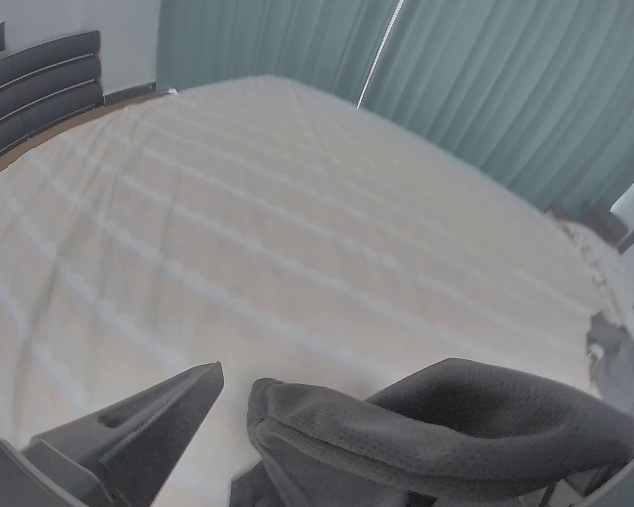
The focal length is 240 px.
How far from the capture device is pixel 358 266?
0.31m

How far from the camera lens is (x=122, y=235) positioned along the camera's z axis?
238 mm

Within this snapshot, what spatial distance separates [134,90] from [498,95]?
262.8cm

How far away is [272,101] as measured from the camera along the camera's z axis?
2.178 ft

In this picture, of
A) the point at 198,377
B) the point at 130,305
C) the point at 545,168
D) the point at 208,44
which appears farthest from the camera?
the point at 208,44

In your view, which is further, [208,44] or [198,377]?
[208,44]

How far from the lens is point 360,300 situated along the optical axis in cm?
27.6

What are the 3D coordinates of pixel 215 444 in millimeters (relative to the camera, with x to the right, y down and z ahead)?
(-80, 147, 150)

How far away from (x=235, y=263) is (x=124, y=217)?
160mm

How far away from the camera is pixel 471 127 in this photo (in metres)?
1.05

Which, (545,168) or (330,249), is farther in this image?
(545,168)

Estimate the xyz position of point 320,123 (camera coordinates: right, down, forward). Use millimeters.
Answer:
(8, -370, 636)

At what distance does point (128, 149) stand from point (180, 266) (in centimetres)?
28.2

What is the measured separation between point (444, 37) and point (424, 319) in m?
1.33

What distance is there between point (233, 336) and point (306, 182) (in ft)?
0.93

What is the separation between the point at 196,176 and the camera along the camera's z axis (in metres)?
0.34

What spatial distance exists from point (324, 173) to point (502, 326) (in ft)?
1.34

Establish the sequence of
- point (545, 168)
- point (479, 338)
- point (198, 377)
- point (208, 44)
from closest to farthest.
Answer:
point (198, 377) < point (479, 338) < point (545, 168) < point (208, 44)

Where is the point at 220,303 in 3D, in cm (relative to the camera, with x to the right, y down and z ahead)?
(-9.5, 4.9, 22.8)

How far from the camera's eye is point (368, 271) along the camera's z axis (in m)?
0.31

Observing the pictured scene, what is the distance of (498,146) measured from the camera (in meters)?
1.04

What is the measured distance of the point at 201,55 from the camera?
1290 mm

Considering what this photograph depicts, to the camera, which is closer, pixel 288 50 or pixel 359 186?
pixel 359 186
